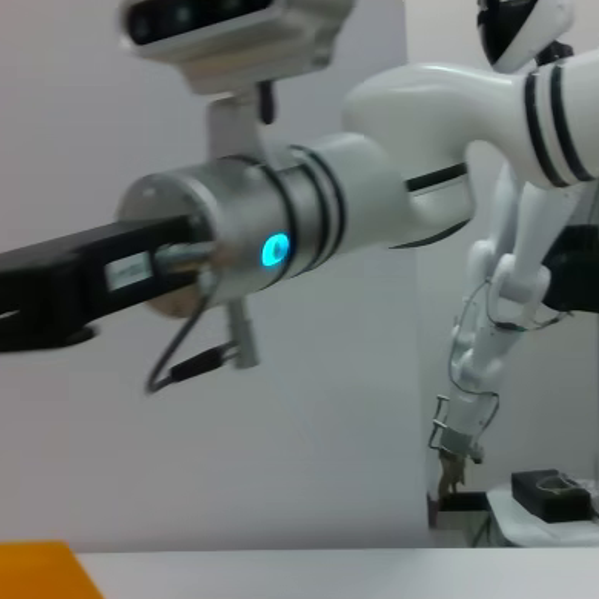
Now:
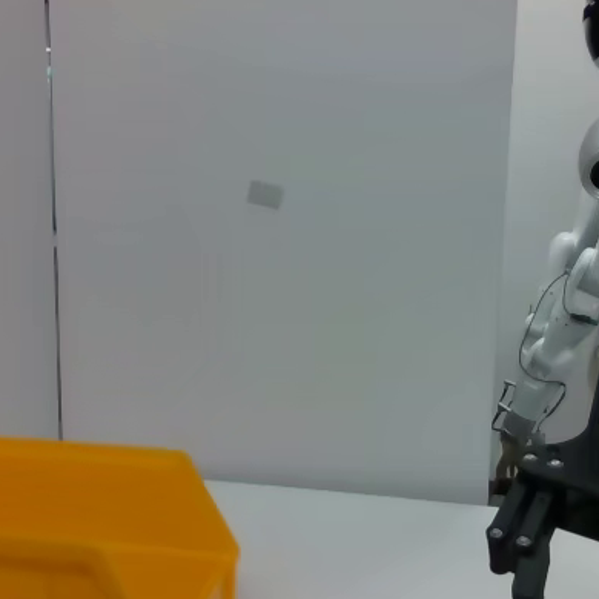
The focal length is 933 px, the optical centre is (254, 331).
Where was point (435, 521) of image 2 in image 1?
[374, 574]
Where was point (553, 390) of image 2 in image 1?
[486, 402]
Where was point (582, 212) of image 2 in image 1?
[496, 218]
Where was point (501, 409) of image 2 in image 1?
[437, 426]
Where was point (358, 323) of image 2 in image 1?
[269, 359]
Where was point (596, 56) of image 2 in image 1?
[493, 61]
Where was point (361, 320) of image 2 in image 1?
[272, 355]
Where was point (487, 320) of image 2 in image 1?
[409, 343]
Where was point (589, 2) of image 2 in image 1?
[481, 8]
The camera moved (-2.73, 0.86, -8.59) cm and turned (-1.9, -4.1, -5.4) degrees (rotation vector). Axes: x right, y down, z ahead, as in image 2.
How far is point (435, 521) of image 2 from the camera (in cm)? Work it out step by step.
Same point in image 1: (374, 574)
Lens distortion: small
Without the rotation = (374, 574) rotated by (1.9, 4.1, 5.4) degrees = (419, 557)
Disparity in y = 557 − 521 = 36 px
Pixels from centre = 557 − 331 = 226 px
Depth = (focal length × move down − pixels from centre × move ahead) / disparity = (933 × 0.86 − 226 × (-8.59)) / 36 = (802.38 − (-1941.34)) / 36 = 2743.72 / 36 = 76.2 cm
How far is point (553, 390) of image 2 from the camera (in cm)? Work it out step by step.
Same point in image 1: (486, 402)
Lens distortion: small
Without the rotation = (486, 402) rotated by (1.9, 4.1, 5.4) degrees = (551, 397)
Disparity in y = 397 − 390 = 7 px, too small to triangulate
Estimated depth ≈ 191.0 cm
